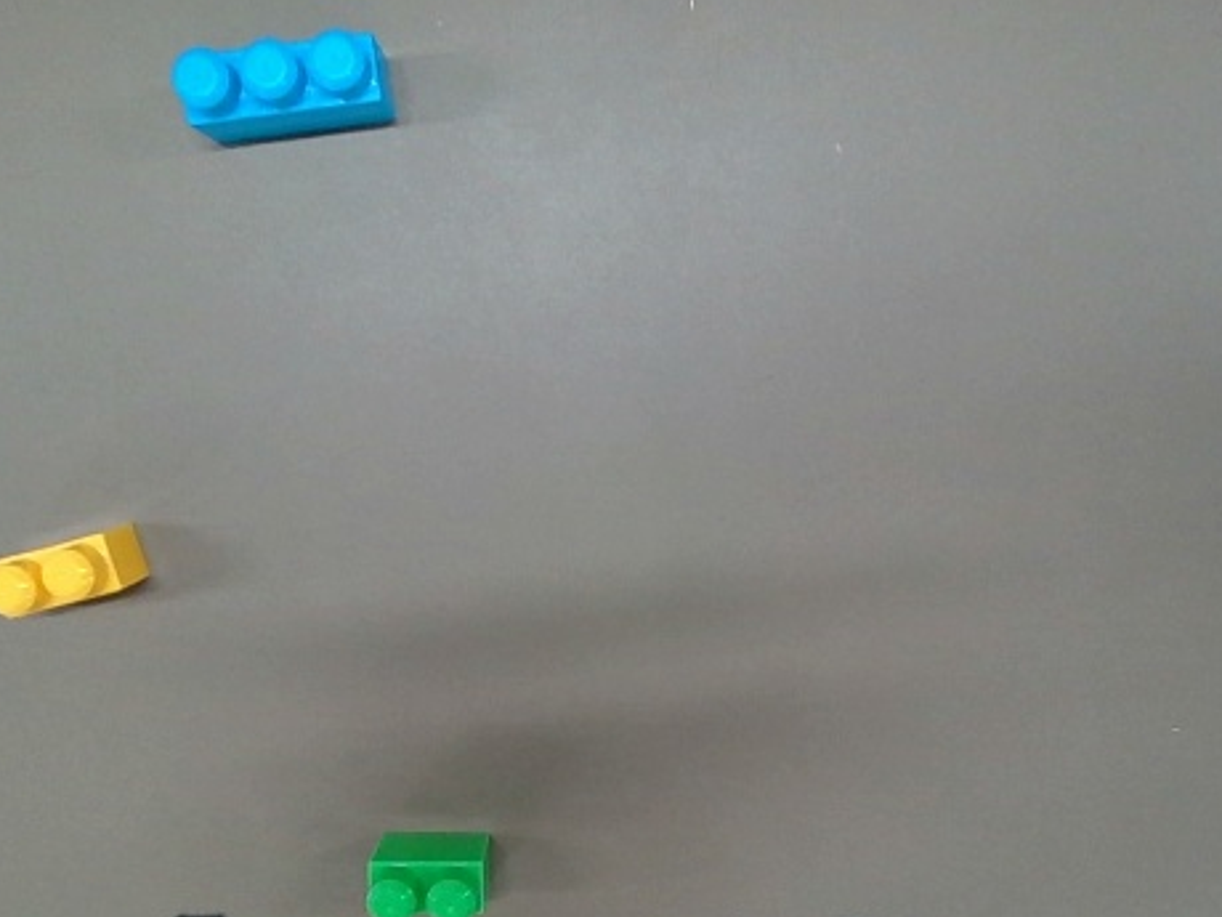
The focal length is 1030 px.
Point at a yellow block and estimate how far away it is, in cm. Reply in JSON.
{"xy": [78, 570], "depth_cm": 51.5}
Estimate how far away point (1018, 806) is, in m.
0.60
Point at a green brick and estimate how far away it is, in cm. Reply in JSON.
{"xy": [421, 873], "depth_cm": 55.7}
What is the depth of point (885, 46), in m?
0.53
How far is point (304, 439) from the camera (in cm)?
55.5
